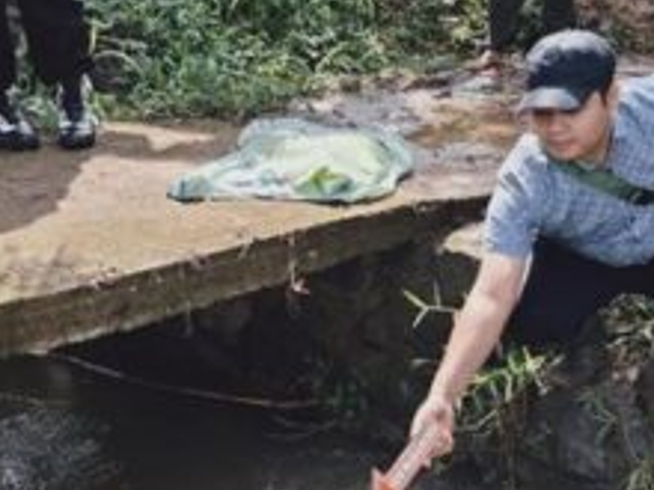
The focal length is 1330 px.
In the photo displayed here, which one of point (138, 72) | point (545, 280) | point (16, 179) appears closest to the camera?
point (545, 280)

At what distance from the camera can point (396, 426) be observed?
4748 millimetres

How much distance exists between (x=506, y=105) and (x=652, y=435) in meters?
2.13

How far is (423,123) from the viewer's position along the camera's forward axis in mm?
5481

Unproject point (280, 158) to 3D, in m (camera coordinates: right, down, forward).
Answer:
(-0.16, -0.30, 4.66)

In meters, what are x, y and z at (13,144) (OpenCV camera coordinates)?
(-1.16, -0.38, 4.94)

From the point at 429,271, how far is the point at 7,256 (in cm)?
139

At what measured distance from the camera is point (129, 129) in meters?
5.40

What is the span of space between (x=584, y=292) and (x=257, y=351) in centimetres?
170

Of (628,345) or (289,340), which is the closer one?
(628,345)

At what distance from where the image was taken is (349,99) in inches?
235

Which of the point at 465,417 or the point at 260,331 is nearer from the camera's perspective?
the point at 465,417

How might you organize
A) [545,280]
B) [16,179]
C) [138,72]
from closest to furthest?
[545,280] → [16,179] → [138,72]

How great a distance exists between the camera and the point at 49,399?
17.1ft

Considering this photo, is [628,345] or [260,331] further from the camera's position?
[260,331]

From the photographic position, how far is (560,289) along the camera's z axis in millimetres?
3898

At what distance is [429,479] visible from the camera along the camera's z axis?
4.40 metres

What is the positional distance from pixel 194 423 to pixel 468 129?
5.23 ft

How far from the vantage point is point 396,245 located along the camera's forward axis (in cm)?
442

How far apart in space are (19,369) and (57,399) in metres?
0.31

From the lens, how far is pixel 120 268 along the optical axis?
3778 mm

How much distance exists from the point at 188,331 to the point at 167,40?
1.73m

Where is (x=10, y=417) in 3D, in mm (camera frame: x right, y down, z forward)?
(-1189, 646, 5037)
